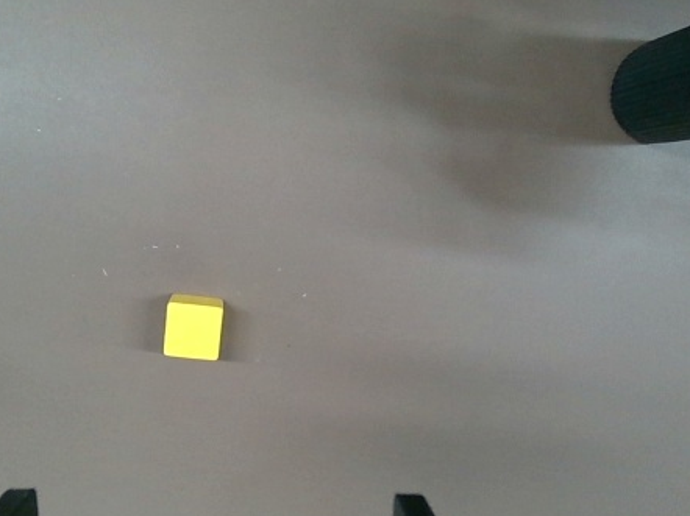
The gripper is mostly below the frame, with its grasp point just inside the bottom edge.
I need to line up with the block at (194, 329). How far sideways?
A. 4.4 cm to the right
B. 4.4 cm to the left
B
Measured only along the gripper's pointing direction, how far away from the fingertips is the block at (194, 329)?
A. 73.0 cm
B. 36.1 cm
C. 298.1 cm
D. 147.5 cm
B
